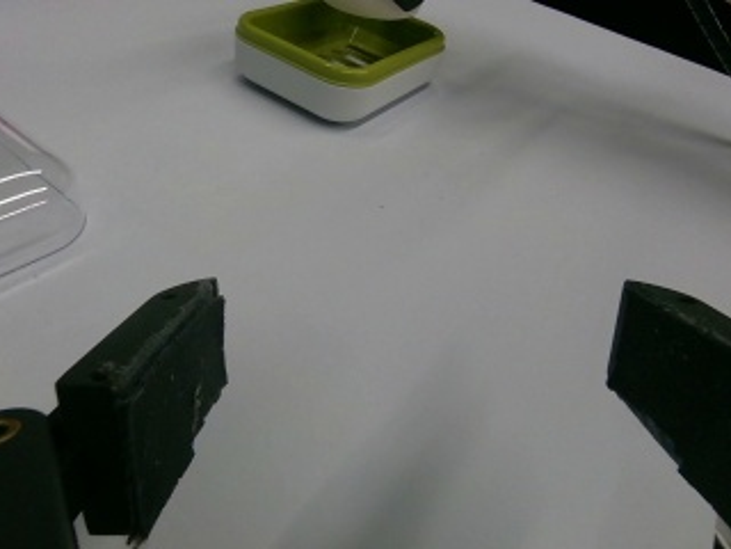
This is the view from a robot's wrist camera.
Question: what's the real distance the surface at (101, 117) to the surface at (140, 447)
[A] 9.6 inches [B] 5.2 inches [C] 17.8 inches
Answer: [A]

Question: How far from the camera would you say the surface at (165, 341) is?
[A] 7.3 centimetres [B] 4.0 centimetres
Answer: [A]

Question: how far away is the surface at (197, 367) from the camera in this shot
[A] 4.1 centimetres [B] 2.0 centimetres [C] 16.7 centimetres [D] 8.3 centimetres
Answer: [D]

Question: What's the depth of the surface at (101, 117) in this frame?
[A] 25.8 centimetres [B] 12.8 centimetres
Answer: [A]

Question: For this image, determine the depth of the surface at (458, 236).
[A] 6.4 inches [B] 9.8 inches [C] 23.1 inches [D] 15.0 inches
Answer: [B]

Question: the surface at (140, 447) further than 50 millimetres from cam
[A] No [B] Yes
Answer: [B]

